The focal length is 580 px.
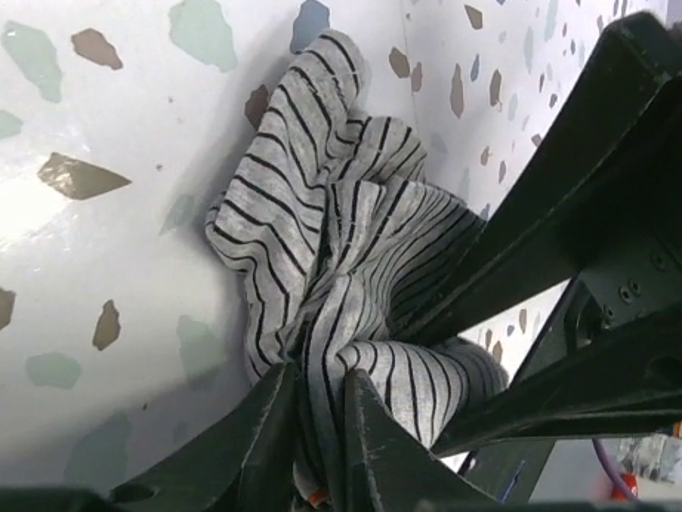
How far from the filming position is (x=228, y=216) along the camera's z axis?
13.3 cm

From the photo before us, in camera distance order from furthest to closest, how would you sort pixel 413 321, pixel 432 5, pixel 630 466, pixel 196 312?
1. pixel 630 466
2. pixel 432 5
3. pixel 413 321
4. pixel 196 312

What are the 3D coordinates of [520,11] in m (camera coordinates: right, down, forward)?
(0.084, -0.115, 0.274)

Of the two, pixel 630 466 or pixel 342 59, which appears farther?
pixel 630 466

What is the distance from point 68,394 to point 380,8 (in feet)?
0.466

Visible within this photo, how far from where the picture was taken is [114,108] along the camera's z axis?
0.380 feet

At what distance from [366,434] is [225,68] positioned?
0.090 metres

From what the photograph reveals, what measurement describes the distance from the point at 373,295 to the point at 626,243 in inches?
3.07

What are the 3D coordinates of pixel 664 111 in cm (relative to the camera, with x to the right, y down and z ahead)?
(7.3, -3.3, 13.0)

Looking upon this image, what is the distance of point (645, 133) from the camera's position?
0.441ft

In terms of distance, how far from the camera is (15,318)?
105 mm

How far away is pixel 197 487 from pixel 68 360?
2.21 inches

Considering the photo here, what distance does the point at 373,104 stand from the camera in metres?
0.187

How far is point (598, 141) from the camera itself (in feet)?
0.456

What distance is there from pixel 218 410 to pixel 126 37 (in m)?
0.091

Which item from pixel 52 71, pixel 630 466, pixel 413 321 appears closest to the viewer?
pixel 52 71

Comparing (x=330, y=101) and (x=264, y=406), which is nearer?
(x=264, y=406)

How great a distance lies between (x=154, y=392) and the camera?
0.437 feet

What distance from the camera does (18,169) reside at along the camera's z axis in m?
0.103

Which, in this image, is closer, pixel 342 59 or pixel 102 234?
pixel 102 234

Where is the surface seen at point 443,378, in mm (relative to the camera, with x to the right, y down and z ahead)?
(29, 34, 161)

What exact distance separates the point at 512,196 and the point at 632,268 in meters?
0.045

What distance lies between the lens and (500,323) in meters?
0.318
